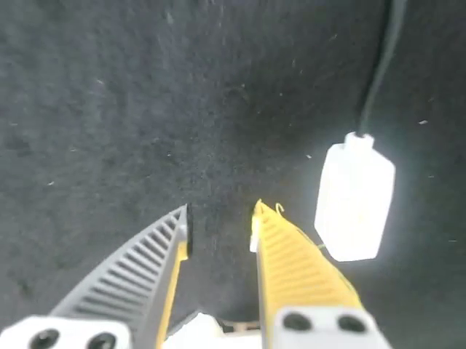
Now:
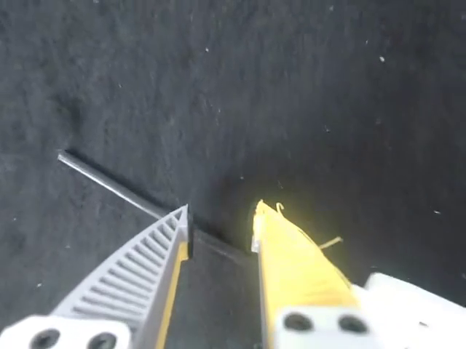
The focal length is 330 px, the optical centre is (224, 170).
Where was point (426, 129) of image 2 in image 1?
[432, 37]
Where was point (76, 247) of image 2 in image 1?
[79, 152]
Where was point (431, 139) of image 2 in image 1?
[434, 48]
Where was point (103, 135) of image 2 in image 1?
[94, 38]
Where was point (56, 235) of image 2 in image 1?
[58, 141]
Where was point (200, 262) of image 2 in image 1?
[200, 165]
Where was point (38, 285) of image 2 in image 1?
[48, 186]
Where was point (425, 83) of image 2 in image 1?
out of view
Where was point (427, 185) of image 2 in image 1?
[420, 95]
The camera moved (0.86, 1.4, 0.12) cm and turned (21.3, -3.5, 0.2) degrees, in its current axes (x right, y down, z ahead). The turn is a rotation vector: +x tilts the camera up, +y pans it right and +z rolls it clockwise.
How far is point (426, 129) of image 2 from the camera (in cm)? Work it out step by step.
Match in image 1: (432, 37)
Lens distortion: small
Corrected for the turn = (432, 37) rotated by (-21.3, 3.5, -0.2) degrees = (444, 163)
Disparity in y = 163 - 129 = 34 px
Pixels from centre = 163 - 170 = -7 px
Depth = (focal length * move down - pixels from centre * move ahead) / disparity = (330 * 1.4 - (-7) * 0.12) / 34 = (462 - (-0.84)) / 34 = 462.84 / 34 = 13.6 cm
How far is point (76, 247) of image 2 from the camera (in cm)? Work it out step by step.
Match in image 1: (79, 152)
Lens distortion: small
Corrected for the turn = (79, 152) rotated by (-21.3, 3.5, -0.2) degrees = (96, 278)
Disparity in y = 278 - 247 = 31 px
Pixels from centre = 278 - 170 = 108 px
Depth = (focal length * move down - pixels from centre * move ahead) / disparity = (330 * 1.4 - 108 * 0.12) / 31 = (462 - 12.96) / 31 = 449.04 / 31 = 14.5 cm
